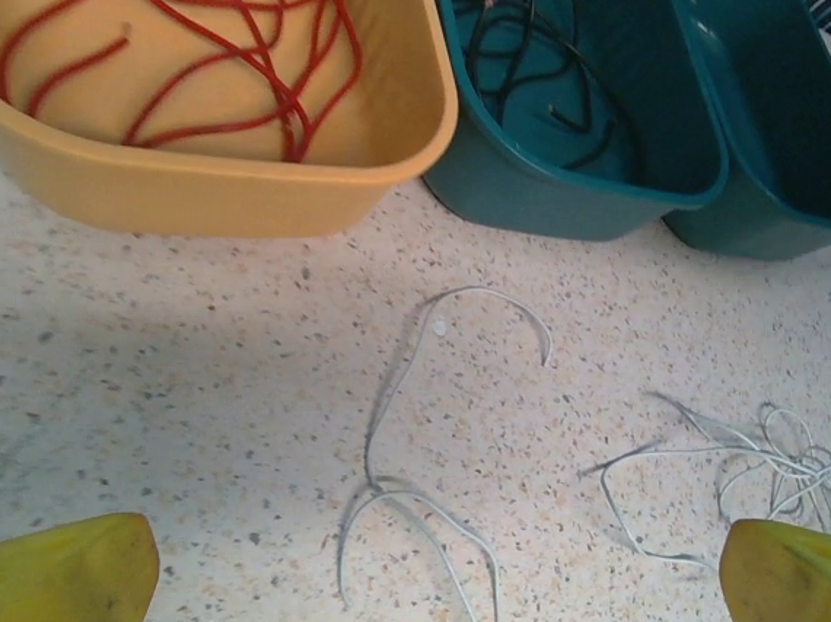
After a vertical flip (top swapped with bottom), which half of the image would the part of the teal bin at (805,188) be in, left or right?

right

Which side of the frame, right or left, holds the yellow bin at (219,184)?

left

